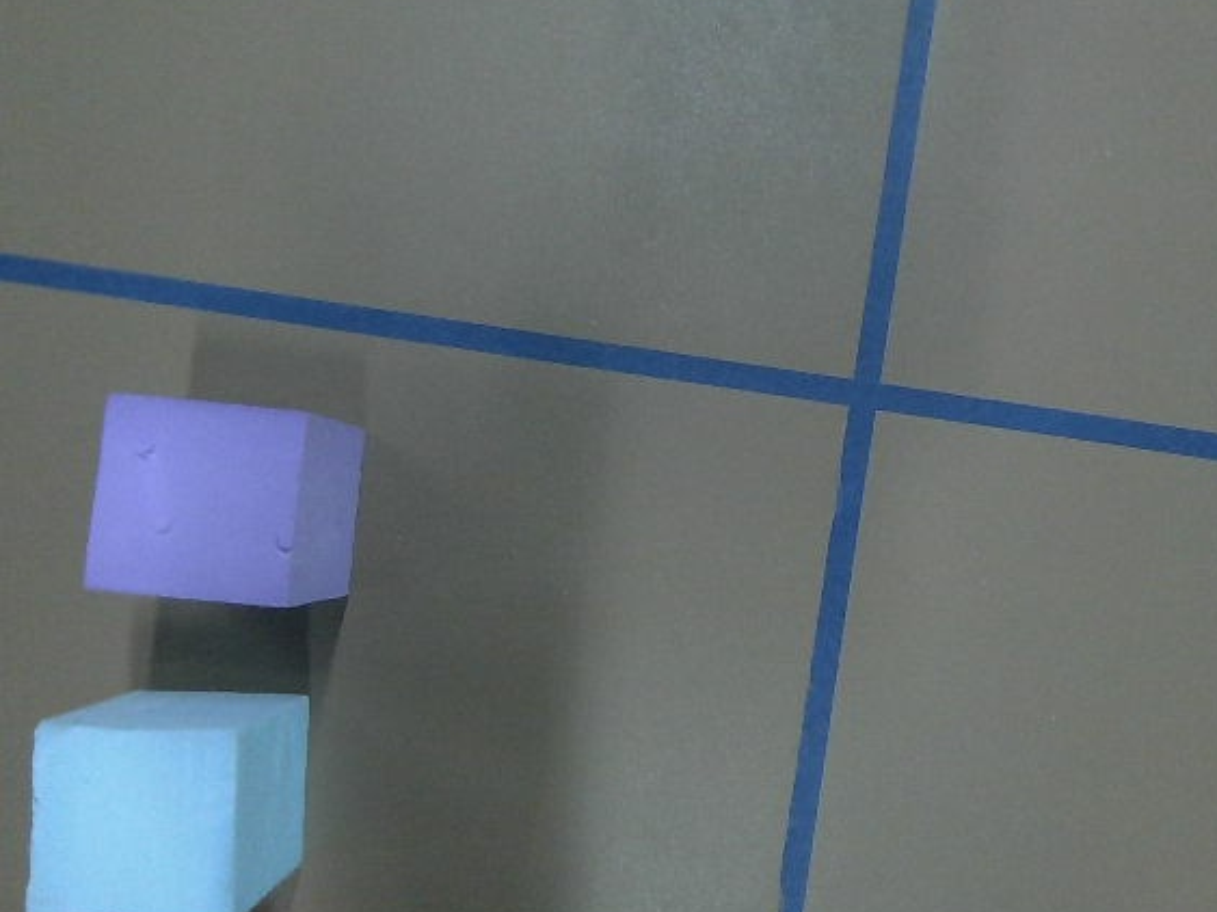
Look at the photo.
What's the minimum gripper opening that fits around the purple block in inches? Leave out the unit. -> 3.1
